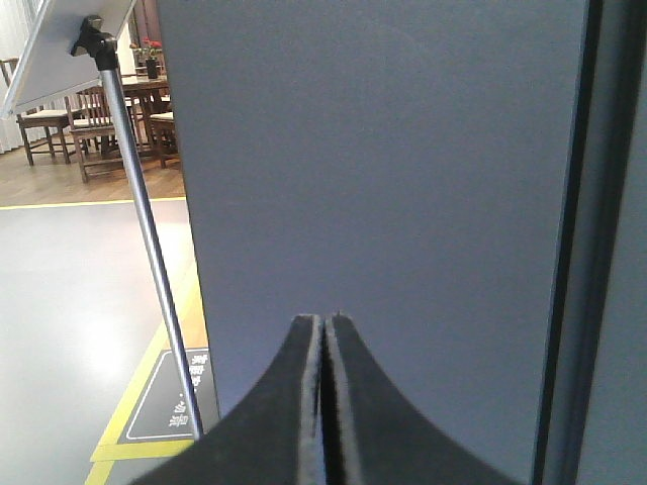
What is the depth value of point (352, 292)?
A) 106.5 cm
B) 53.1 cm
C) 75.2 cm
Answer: B)
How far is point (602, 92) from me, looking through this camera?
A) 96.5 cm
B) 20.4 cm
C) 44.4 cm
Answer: C)
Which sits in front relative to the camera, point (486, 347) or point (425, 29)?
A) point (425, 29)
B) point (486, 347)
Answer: A)
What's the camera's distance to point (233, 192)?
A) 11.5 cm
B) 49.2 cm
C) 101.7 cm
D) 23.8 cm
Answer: B)
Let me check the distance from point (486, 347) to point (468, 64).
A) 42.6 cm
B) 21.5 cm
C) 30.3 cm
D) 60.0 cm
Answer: C)
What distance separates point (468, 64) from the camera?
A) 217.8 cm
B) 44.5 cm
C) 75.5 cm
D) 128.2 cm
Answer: B)
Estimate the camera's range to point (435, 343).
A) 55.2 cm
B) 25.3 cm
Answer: A)
